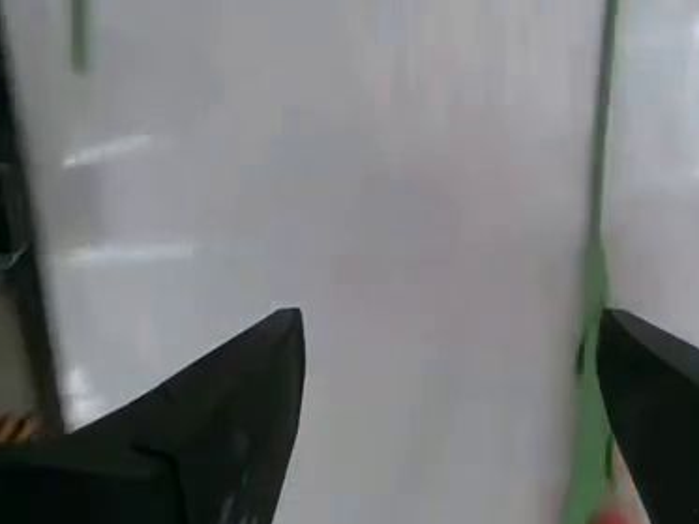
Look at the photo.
Q: Could you tell me how far apart pixel (578,425) and pixel (596,504) really are?
A: 31mm.
Q: Give me the depth of pixel (578,425).
A: 226mm.
Q: Now find how far pixel (171,105) is from pixel (445,363).
A: 156mm.
